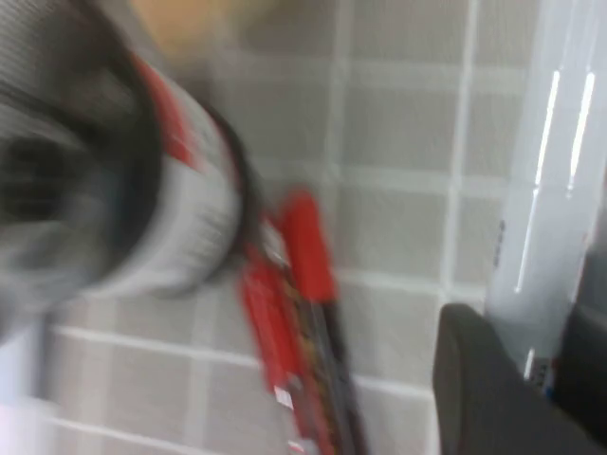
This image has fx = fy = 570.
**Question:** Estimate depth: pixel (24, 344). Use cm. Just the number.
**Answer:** 26.4

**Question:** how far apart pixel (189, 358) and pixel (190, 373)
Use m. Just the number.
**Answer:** 0.006

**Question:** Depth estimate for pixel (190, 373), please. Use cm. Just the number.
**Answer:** 24.7

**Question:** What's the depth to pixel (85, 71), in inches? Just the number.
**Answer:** 5.4

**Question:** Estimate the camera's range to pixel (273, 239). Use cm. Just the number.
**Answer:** 23.5

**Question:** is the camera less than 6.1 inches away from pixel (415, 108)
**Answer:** No

